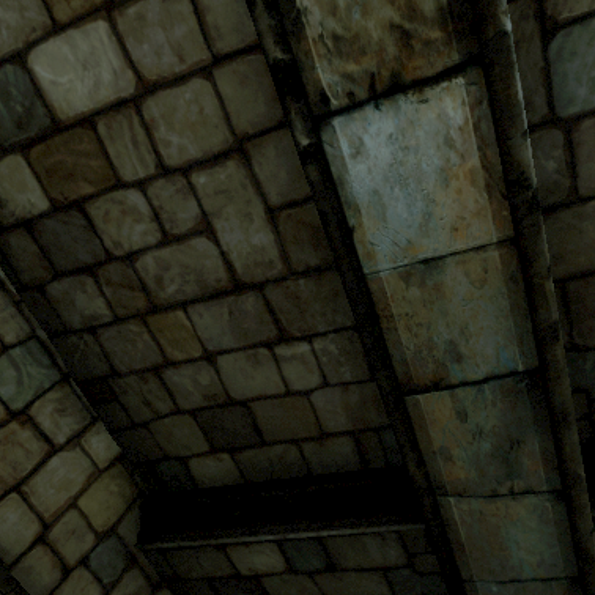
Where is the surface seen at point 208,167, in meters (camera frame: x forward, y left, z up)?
(2.88, 0.44, 0.66)

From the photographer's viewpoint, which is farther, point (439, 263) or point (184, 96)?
point (184, 96)

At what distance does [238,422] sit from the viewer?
3.53m

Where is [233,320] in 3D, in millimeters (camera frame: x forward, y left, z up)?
(3213, 371, -161)

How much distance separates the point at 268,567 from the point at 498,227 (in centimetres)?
301

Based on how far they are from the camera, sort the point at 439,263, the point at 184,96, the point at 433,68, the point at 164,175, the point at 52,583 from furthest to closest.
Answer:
the point at 52,583 > the point at 164,175 > the point at 184,96 > the point at 439,263 > the point at 433,68

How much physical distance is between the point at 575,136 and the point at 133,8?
2.13 meters

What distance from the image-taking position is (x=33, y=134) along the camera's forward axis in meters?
3.16

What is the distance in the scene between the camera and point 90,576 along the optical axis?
3.51m

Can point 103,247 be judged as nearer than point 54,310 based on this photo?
Yes

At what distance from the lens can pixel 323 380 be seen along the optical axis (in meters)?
3.17

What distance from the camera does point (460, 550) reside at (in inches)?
90.4

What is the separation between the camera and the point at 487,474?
6.88 ft

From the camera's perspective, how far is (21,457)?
337 centimetres

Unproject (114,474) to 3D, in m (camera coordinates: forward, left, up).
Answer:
(3.92, 1.36, -1.36)

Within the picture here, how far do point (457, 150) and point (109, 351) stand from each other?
2780mm

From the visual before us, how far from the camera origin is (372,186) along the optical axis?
73.2 inches

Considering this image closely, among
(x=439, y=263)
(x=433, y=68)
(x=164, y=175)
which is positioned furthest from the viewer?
(x=164, y=175)

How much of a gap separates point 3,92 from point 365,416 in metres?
2.68

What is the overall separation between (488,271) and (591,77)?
1.05m

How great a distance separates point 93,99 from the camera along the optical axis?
296cm

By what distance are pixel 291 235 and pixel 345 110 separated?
1.12 metres

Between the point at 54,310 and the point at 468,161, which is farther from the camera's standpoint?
the point at 54,310
